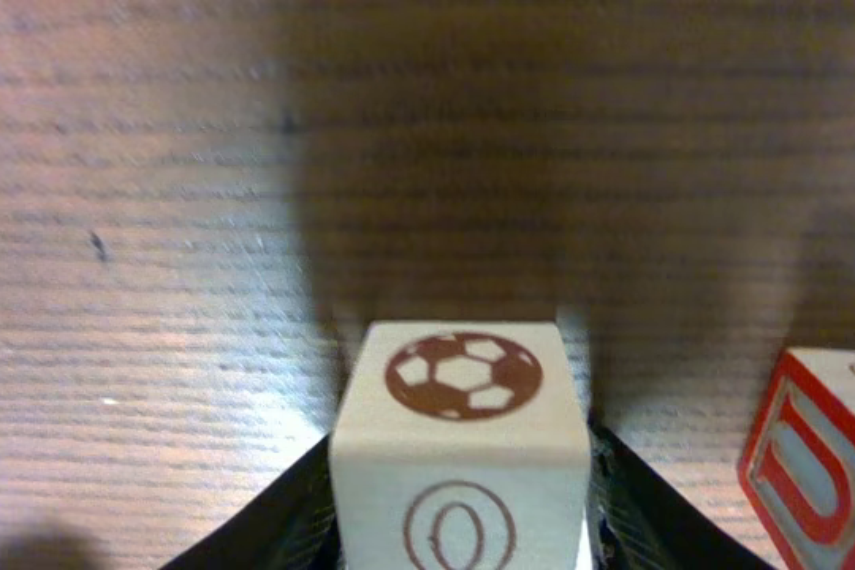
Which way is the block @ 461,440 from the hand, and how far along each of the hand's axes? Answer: Right by 1 mm, up by 30 mm and back by 25 mm
